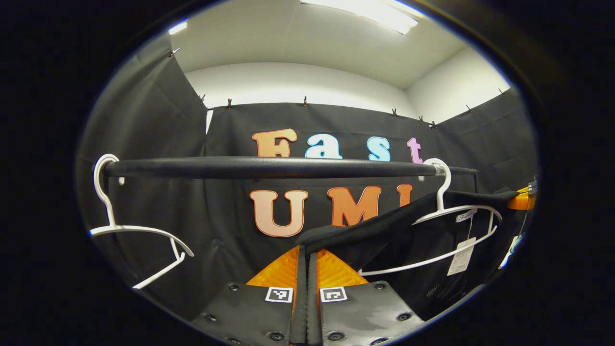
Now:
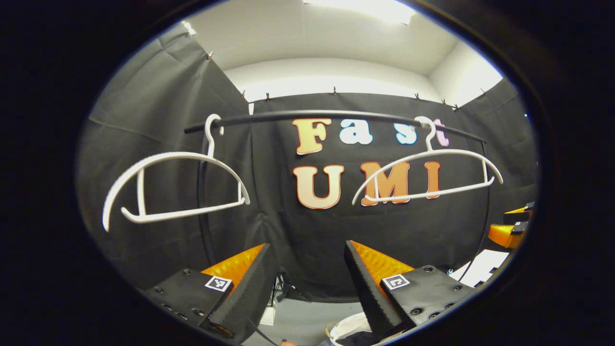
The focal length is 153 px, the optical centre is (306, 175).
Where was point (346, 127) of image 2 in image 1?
[314, 145]
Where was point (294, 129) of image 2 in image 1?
[253, 146]
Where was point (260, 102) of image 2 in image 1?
[220, 109]
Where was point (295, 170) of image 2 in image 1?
[252, 194]
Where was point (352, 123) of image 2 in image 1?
[321, 140]
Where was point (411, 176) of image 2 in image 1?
[382, 201]
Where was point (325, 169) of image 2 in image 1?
[287, 194]
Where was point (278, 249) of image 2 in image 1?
[240, 273]
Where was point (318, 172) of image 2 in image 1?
[279, 197]
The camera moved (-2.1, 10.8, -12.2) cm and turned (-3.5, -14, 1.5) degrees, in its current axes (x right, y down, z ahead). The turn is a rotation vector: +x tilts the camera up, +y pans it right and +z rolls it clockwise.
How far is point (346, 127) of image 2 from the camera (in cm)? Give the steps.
Same point in image 1: (314, 145)
Lens distortion: too large to triangulate
Depth by eye ~ 95.8 cm
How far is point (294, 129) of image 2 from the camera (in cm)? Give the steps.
Same point in image 1: (253, 146)
Lens distortion: too large to triangulate
Depth by eye ~ 102.6 cm
